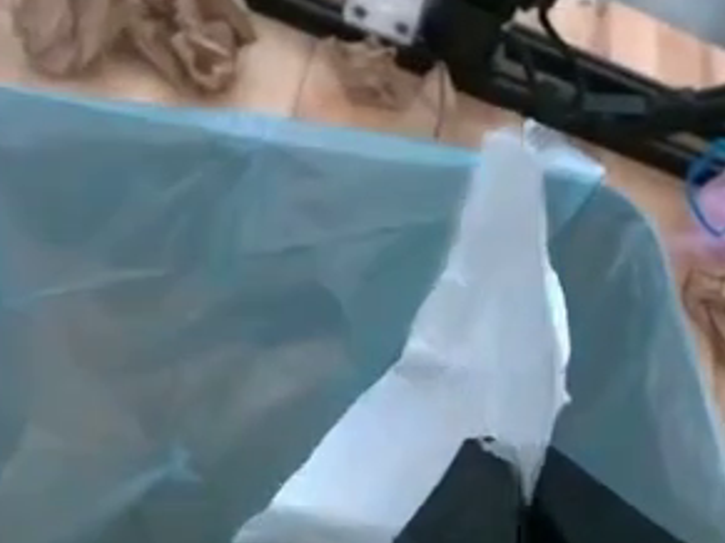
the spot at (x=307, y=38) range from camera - 58 centimetres.
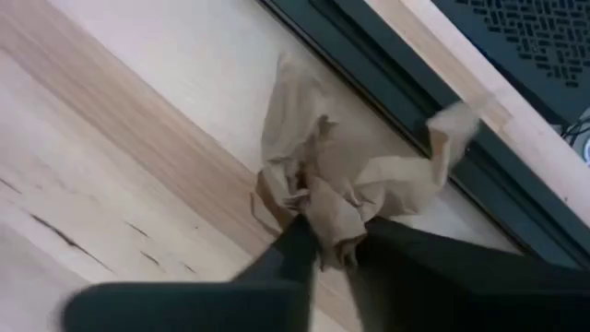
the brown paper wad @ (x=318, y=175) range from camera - 12 centimetres.
